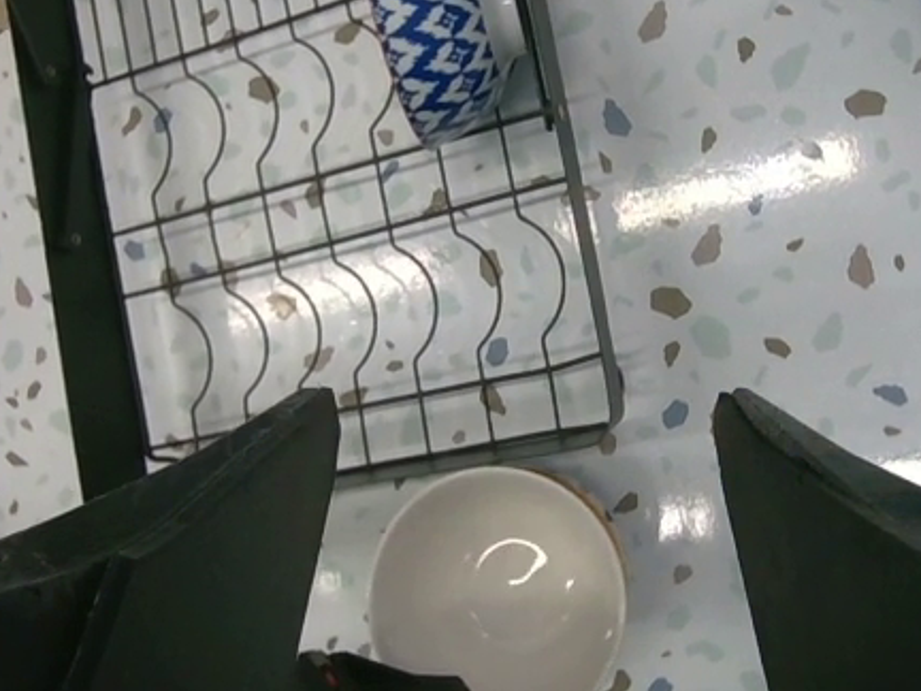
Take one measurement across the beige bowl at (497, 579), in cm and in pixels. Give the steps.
True size ≈ 12.4 cm
Edges: (403, 508), (603, 683)
Size in the image = √((603 − 403)² + (683 − 508)²) = 266 px
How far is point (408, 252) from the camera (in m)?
0.468
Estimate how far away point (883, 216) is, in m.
0.407
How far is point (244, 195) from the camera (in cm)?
49.3
